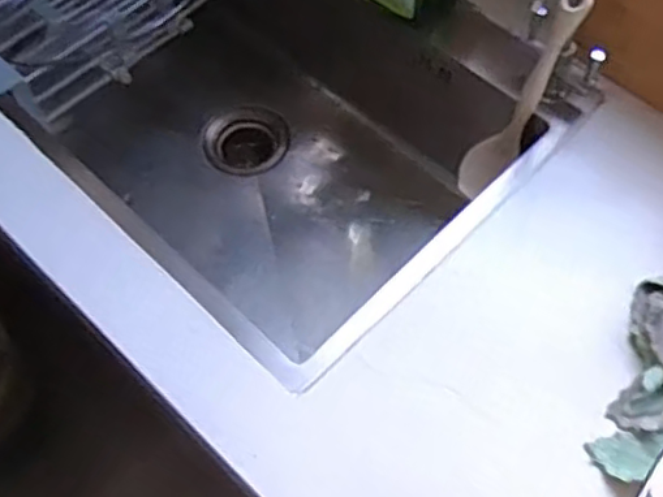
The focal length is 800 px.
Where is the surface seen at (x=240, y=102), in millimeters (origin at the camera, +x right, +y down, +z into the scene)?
(-139, -226, 1237)

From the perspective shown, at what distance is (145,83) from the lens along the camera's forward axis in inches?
46.28

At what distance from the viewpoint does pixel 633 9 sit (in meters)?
0.757

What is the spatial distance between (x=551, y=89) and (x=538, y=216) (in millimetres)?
144

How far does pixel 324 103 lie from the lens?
107.0cm

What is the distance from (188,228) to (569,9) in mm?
514

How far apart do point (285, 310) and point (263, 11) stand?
0.485 m

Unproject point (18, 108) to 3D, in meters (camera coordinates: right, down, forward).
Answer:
(-0.334, -0.151, 0.869)

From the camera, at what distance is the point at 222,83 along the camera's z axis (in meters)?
1.219

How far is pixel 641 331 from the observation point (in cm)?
66.6

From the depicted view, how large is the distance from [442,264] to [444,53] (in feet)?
0.947

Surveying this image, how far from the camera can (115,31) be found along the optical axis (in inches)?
35.78

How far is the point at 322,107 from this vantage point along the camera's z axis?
107.3 cm

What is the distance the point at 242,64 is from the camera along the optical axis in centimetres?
120.6

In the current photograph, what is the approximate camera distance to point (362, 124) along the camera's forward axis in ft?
3.512

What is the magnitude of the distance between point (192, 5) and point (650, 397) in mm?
685

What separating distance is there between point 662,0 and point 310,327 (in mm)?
486

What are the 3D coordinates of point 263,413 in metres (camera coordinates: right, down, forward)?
(-0.054, 0.133, 0.657)
